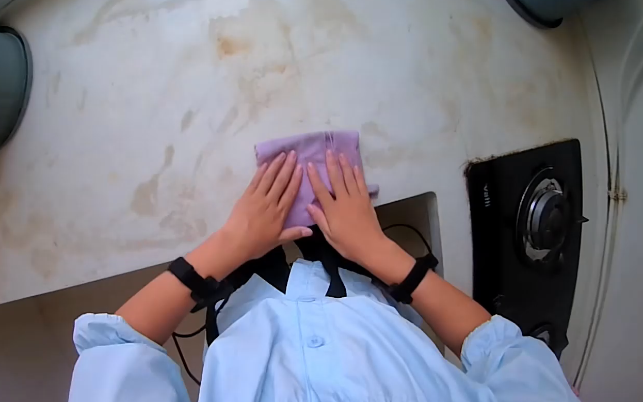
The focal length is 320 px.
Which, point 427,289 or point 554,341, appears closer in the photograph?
point 427,289

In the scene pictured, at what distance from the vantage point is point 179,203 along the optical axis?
17.69 inches

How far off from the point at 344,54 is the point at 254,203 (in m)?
0.276

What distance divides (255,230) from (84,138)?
0.325m

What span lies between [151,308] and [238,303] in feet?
0.576

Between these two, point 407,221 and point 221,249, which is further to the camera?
point 407,221

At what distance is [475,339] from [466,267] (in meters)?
0.267

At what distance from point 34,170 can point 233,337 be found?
460mm

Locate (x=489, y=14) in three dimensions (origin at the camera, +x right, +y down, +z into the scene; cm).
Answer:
(35.4, -38.7, 50.5)

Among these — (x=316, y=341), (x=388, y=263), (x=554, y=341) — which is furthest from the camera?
(x=554, y=341)

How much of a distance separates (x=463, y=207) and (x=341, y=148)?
259mm

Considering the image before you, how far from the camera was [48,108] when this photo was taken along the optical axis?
1.229 ft

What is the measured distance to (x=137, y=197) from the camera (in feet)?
1.424

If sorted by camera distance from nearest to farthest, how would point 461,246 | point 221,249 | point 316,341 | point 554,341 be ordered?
point 316,341 → point 221,249 → point 461,246 → point 554,341

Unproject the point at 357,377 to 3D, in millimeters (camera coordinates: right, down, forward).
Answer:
(31, 137, 220)

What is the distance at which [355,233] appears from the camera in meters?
0.438

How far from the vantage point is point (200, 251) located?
0.358m

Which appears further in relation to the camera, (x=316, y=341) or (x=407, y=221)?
(x=407, y=221)

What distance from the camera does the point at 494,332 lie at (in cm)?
30.6

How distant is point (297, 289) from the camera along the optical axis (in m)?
0.408

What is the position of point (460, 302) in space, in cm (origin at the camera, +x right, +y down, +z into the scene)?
(18.4, 12.8, 37.0)

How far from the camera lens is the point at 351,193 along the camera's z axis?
1.521ft

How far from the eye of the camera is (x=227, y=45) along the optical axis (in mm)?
432
